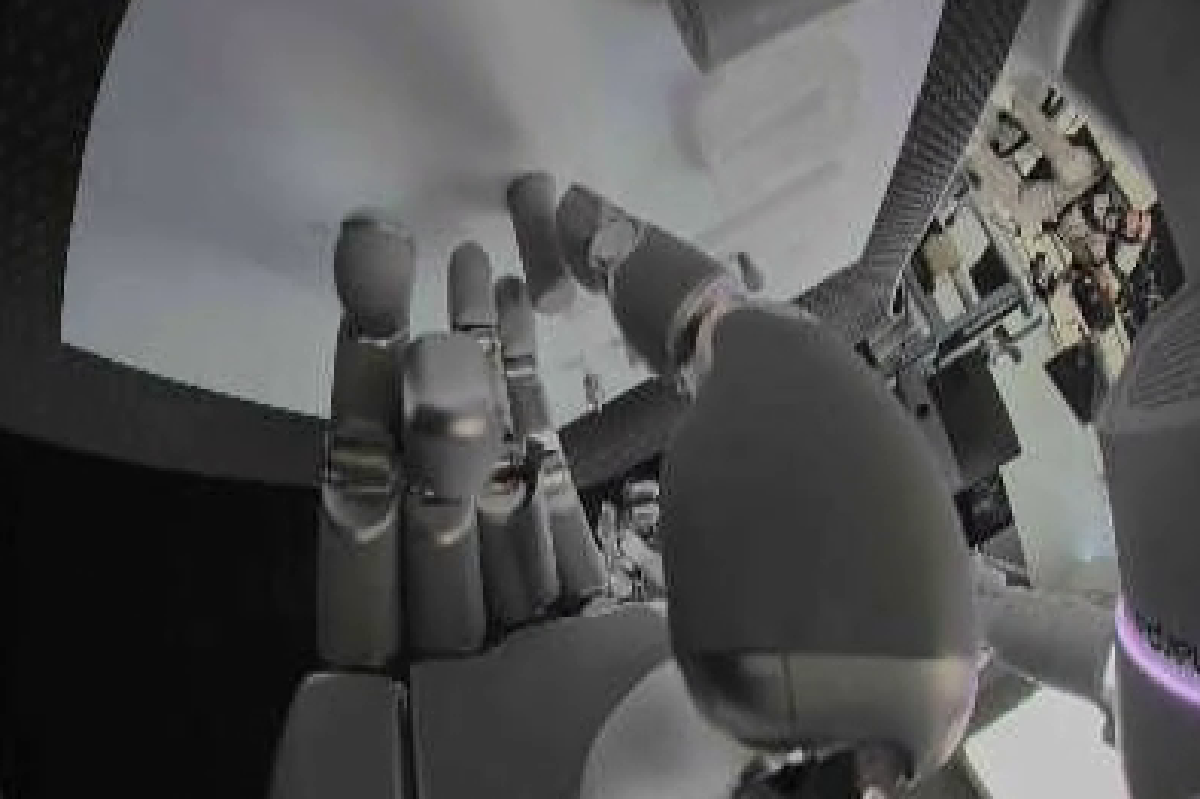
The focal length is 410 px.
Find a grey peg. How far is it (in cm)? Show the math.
Location: (530, 198)
Edge pixels: (528, 174), (553, 312)
Span in pixels = sqrt((553 - 528)^2 + (312 - 174)^2) = 140 px
True span: about 4.3 cm
Depth = focal length * true span / span in pixels = 410 * 4.3 / 140 = 12.6 cm
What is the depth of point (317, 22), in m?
0.068
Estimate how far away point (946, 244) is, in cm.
111.7
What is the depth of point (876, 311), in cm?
53.5
